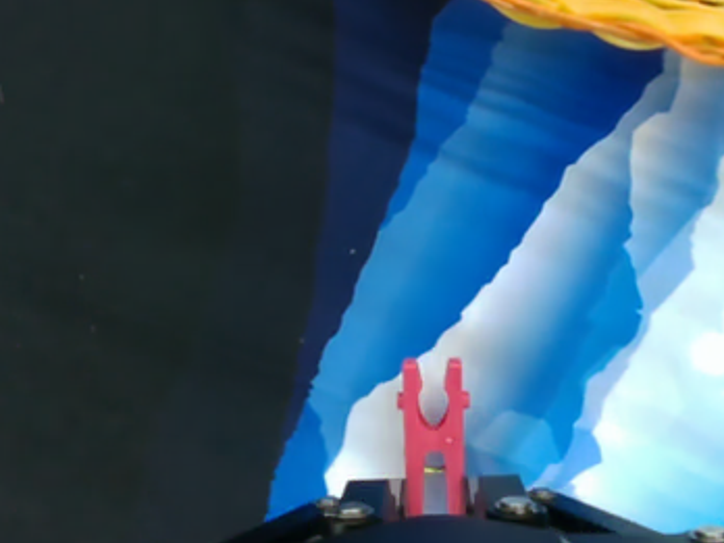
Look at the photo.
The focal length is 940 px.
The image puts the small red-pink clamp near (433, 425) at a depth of twelve inches.
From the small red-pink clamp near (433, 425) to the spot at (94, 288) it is five inches.
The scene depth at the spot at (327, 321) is twelve inches.
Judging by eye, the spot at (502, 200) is twelve inches from the camera.
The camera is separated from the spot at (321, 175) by twelve inches.
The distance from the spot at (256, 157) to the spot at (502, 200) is three inches.
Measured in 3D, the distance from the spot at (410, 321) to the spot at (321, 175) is two inches.
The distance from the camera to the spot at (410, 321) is twelve inches.
